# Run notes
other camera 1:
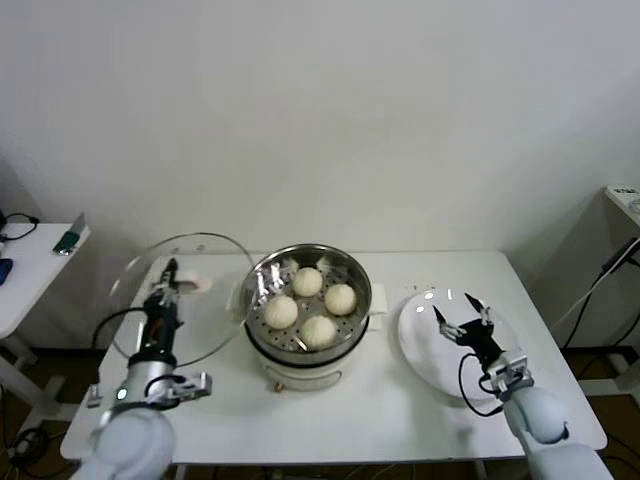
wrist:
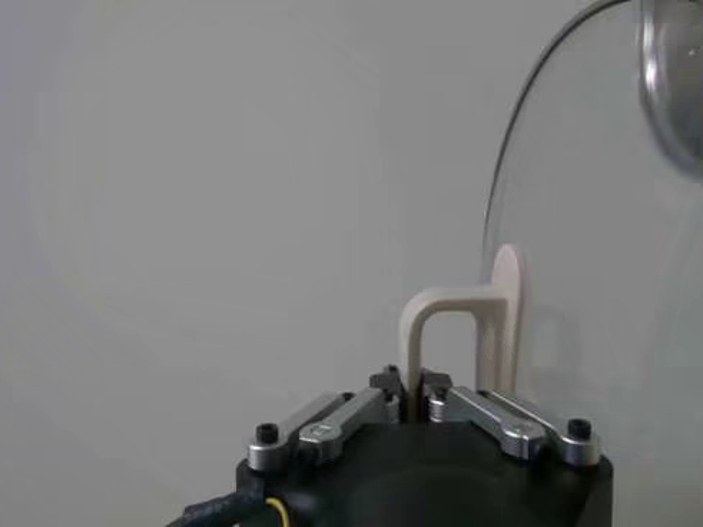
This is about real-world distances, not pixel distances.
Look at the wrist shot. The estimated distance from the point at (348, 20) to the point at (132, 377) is 0.597 m.
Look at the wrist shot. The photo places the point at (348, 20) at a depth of 0.560 m.
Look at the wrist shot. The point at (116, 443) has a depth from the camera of 0.771 m.
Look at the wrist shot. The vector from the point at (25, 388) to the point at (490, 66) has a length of 0.861 m.
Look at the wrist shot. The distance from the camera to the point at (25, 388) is 0.802 m.
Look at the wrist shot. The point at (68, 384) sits 0.774 m from the camera.
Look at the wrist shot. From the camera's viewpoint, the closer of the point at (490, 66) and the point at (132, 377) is the point at (490, 66).
